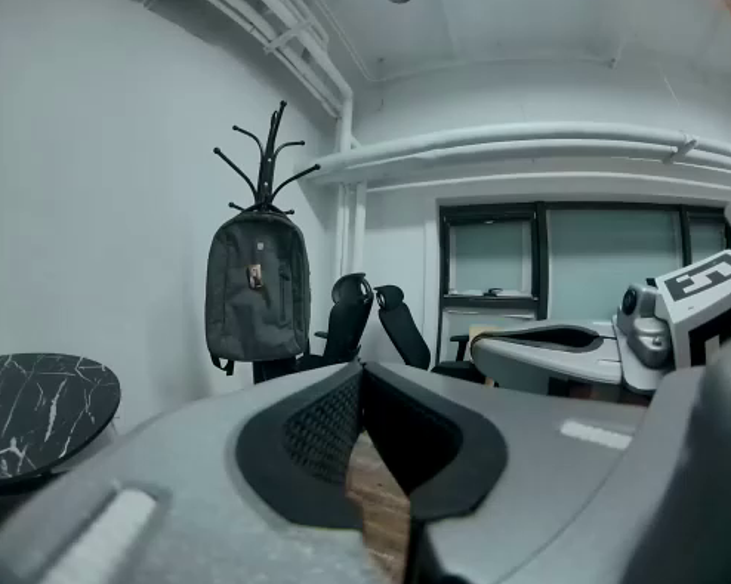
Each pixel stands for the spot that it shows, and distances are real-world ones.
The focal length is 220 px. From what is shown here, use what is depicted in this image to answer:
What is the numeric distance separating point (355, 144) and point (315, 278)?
1.356m

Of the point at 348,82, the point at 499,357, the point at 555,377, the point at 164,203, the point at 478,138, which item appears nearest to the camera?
the point at 555,377

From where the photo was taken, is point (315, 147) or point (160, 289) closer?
point (160, 289)

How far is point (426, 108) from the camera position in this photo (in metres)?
1.535

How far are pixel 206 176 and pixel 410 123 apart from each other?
1685mm

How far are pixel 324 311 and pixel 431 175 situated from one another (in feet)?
5.814

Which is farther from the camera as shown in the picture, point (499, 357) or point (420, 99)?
point (420, 99)

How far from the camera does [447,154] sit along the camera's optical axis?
1348 mm

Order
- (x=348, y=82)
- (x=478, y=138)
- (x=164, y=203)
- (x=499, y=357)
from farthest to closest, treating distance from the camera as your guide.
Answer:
(x=348, y=82) → (x=478, y=138) → (x=164, y=203) → (x=499, y=357)

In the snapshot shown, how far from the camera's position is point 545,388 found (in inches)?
4.64

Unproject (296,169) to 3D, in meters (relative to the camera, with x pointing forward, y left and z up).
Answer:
(1.729, 0.615, 1.072)

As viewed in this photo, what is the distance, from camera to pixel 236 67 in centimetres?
95.4

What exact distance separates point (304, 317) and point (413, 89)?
2.251 metres

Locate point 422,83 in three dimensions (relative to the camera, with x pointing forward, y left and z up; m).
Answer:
(1.520, -0.555, 1.941)

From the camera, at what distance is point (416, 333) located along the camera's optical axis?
66.88 inches

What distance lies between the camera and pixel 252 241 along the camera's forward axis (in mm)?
632

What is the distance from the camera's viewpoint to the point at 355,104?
1766 millimetres

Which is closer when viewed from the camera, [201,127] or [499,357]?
[499,357]

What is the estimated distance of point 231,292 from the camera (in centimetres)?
61.3

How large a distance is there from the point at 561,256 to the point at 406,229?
1.466 m

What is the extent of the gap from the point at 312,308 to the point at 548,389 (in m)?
2.260

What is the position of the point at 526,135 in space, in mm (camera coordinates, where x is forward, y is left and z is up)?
(1005, -1024, 944)

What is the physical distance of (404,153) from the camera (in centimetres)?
136.0
